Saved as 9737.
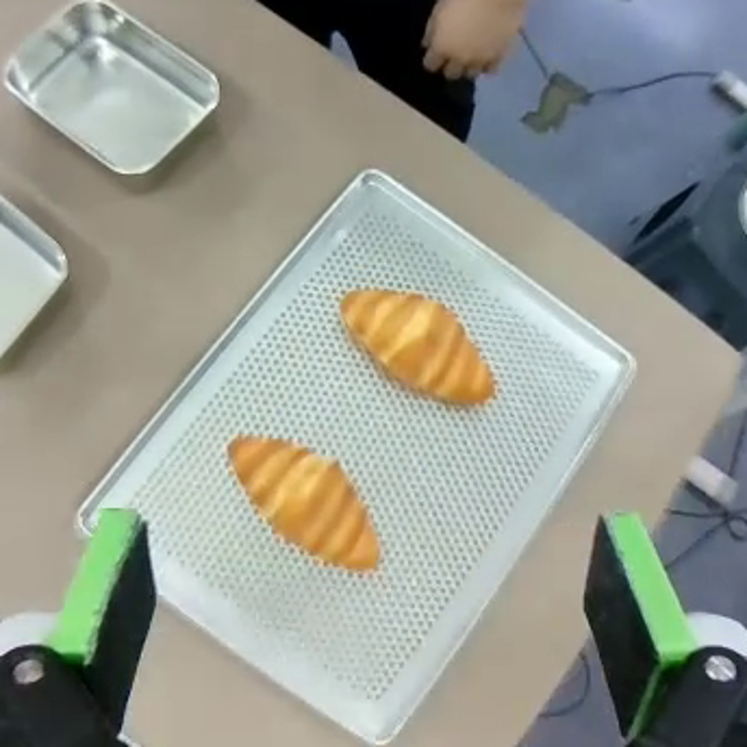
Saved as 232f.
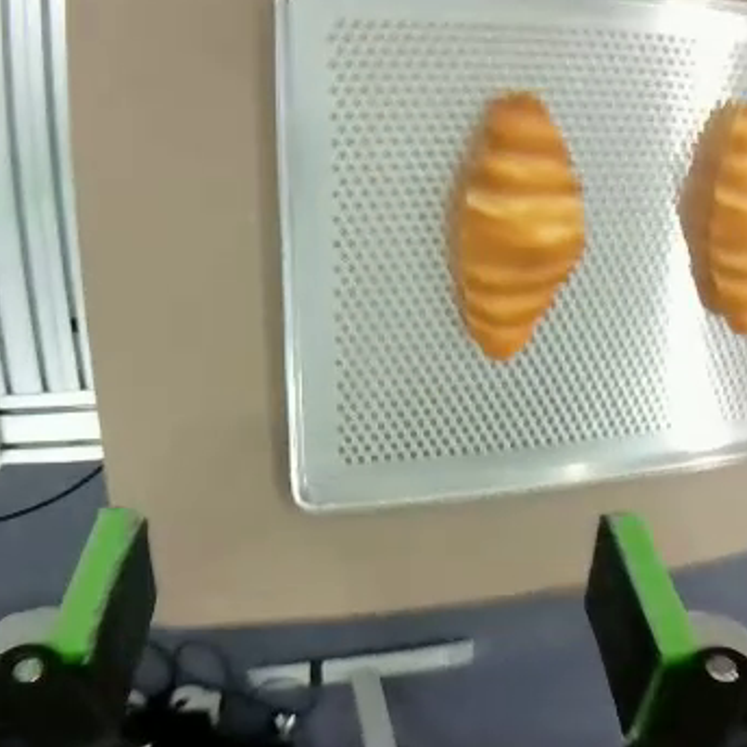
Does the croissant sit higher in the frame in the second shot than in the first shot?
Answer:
yes
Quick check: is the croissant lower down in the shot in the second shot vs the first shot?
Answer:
no
